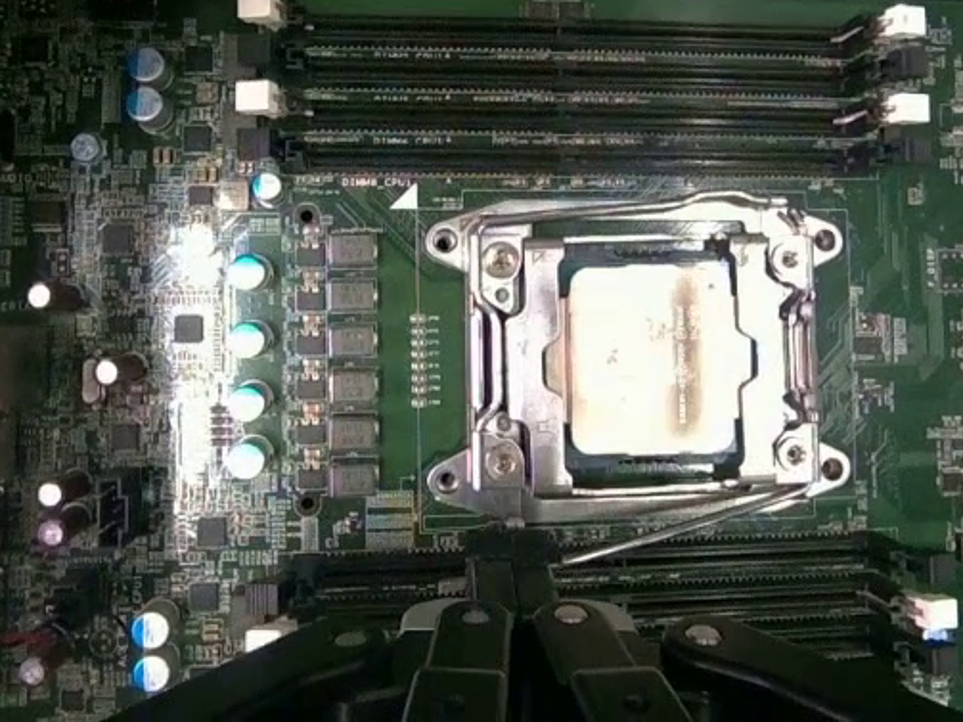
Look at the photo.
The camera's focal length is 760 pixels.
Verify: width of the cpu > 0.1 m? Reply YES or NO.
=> NO
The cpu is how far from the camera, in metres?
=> The z-distance from the camera to the cpu is 0.177 m.
